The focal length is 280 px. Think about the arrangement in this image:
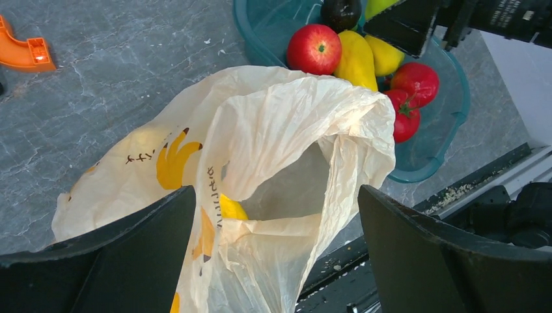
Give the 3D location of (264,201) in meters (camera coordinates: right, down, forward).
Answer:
(-0.022, 0.059, 0.387)

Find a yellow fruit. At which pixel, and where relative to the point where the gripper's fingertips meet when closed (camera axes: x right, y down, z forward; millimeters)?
(231,209), offset (-55, 41, 176)

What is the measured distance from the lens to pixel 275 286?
294 mm

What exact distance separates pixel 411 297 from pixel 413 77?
42.0cm

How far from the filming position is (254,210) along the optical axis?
0.379 metres

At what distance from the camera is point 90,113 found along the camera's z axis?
13.37 inches

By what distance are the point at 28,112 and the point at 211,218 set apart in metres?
0.266

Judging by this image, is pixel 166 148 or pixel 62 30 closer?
pixel 166 148

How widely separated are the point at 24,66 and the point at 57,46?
4.4 cm

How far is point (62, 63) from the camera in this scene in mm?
341

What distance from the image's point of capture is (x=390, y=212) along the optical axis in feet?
0.357

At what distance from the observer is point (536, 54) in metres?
0.581

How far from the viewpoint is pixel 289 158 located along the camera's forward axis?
222mm

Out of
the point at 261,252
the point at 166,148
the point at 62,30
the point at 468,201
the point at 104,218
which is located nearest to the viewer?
the point at 104,218

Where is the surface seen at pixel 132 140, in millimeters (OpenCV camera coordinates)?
(-152, -18, 288)

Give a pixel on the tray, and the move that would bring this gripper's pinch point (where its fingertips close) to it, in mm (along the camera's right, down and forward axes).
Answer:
(416, 156), offset (207, -20, 274)

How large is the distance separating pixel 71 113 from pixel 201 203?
0.236 m

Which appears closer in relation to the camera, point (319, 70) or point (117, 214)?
point (117, 214)

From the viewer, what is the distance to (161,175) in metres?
0.255
